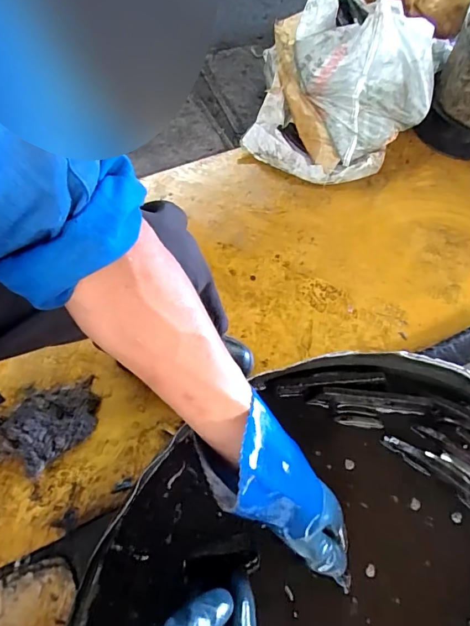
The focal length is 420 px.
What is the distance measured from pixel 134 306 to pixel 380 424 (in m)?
0.344

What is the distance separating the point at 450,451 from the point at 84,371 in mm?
672

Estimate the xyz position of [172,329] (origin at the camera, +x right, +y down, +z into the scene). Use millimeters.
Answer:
(-50, 12, 337)

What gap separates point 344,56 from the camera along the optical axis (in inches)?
38.81

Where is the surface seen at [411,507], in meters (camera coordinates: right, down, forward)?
(0.193, 0.210, 0.484)

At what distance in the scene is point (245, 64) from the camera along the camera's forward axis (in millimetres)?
1258

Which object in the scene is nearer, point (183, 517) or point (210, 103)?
point (183, 517)

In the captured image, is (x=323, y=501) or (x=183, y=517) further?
(x=183, y=517)

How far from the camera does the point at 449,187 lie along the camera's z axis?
1.119m

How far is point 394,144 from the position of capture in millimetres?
1148

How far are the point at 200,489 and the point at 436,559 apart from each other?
258 mm

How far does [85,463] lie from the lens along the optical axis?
808 mm

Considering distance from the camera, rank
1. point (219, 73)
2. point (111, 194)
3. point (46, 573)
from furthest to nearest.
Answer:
1. point (219, 73)
2. point (46, 573)
3. point (111, 194)

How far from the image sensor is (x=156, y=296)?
0.329m

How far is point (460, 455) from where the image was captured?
490 mm

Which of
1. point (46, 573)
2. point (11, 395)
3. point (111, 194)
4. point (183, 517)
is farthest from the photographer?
point (11, 395)

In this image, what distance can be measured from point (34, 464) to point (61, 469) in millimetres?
49

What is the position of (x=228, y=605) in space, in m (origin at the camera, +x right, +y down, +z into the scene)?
(-0.006, 0.239, 0.371)

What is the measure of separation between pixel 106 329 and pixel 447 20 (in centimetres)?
130.5

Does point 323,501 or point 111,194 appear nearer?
point 111,194

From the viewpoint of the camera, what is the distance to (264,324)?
946 mm

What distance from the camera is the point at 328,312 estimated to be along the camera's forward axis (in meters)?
0.967

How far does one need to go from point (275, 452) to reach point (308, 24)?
105.8cm
